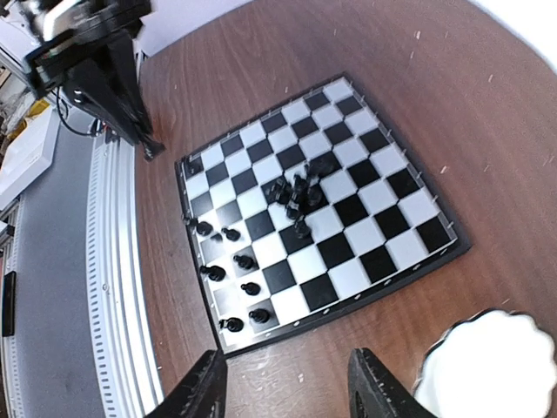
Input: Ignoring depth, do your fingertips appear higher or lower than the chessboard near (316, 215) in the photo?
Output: Lower.
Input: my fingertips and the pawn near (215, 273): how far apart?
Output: 9.3 in.
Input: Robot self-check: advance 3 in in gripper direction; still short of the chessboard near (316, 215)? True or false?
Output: True.
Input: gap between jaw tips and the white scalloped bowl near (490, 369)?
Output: 9.4 in.
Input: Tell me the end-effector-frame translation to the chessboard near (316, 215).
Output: Right 1.3 in; down 1.8 in; forward 8.6 in.
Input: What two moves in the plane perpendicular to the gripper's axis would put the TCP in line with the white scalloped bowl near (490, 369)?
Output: Right 7.5 in; down 5.1 in.
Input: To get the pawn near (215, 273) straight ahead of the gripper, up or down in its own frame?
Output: Down.
